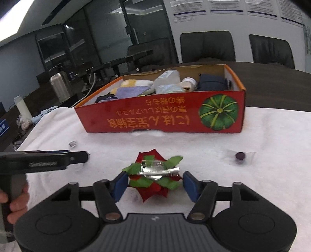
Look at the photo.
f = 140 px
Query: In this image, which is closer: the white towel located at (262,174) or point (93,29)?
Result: the white towel located at (262,174)
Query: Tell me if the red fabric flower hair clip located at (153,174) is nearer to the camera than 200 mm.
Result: yes
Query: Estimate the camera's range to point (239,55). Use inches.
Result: approximately 76.2 in
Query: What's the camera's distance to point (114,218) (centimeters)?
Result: approximately 5.5 cm
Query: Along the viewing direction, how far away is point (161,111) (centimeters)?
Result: approximately 21.7 cm
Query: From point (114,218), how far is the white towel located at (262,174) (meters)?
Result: approximately 0.169 m
